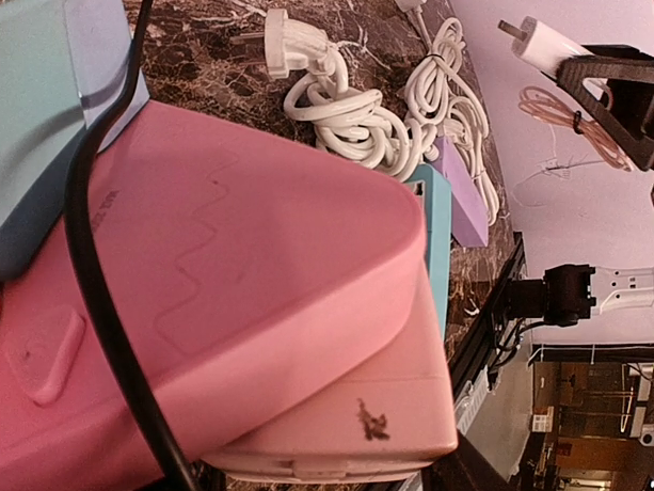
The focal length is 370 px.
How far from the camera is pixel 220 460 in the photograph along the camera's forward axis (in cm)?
6.5

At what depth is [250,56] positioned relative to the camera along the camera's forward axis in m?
0.198

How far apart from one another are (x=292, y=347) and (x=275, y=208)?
0.024m

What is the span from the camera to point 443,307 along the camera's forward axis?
250 millimetres

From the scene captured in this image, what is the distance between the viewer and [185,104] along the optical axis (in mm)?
165

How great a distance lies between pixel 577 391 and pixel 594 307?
3783 millimetres

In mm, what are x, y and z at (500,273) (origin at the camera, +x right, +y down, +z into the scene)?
(284, 46, 553)

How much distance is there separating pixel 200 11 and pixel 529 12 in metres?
0.641

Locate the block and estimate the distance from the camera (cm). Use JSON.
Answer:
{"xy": [251, 307], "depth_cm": 5.0}

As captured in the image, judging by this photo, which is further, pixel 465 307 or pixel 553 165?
pixel 553 165

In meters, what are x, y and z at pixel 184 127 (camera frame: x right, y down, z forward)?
(-0.036, -0.030, 0.084)

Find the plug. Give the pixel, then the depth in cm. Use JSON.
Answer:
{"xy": [538, 41], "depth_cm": 15.5}

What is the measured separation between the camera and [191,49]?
0.168 m

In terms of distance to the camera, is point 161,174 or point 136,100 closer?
point 161,174

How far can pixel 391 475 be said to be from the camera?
0.072 m

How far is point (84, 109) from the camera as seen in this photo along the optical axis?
0.069m

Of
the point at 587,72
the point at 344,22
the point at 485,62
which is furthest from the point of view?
the point at 485,62

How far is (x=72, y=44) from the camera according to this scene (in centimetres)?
6.1

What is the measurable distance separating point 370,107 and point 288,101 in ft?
0.164
